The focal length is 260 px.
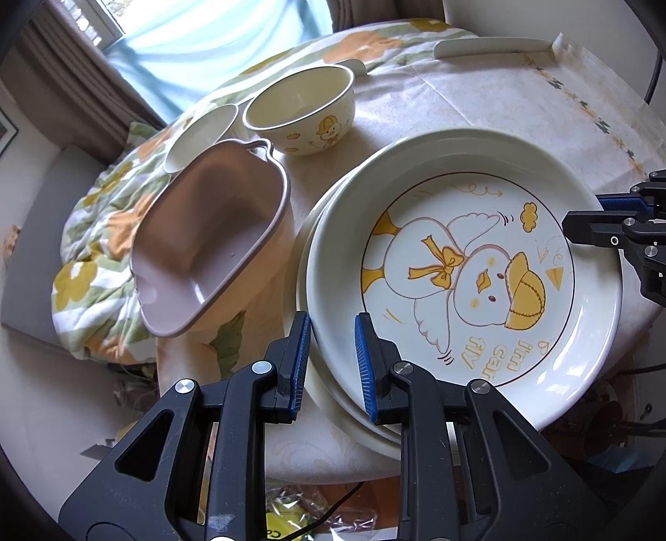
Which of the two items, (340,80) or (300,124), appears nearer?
(300,124)

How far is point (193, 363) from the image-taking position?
16.7cm

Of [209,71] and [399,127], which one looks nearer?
[399,127]

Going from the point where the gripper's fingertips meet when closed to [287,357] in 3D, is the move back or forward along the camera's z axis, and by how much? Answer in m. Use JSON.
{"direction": "back", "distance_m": 0.050}

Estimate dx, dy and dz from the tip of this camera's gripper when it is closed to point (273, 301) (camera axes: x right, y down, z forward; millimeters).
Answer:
(-42, -2, 42)

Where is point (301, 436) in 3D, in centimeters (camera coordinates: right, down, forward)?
(-2.1, 11.1, 12.7)

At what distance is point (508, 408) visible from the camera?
0.049 meters

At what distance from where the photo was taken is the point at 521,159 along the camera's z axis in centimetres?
10.8

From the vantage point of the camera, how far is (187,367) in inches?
6.53

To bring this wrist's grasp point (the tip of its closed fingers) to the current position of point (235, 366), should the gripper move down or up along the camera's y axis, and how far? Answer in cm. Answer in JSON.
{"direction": "down", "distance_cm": 4.4}

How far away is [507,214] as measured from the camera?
11.6 cm

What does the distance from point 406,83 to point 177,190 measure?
0.870 ft

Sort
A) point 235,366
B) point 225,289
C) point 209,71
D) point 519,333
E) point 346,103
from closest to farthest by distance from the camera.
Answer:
point 519,333
point 225,289
point 235,366
point 346,103
point 209,71

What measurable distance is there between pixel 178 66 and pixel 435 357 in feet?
5.014

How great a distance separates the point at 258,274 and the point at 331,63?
814 millimetres

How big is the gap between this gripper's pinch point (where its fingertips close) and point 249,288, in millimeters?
56

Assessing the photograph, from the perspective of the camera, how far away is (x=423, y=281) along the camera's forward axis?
0.397 feet

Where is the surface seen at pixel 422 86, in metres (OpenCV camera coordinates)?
(0.097, -0.187, 0.227)

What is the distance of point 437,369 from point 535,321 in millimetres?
55

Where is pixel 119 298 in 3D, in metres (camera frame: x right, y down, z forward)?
(-0.575, 0.115, 0.492)

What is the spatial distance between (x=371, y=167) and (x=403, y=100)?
0.512 feet

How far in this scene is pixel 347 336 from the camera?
0.109m

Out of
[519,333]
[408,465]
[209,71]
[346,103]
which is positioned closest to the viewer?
[408,465]

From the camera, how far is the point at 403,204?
13.8cm

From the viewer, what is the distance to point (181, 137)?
24.7 cm

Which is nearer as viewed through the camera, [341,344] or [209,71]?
[341,344]

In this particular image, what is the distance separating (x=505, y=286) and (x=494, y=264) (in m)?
0.013
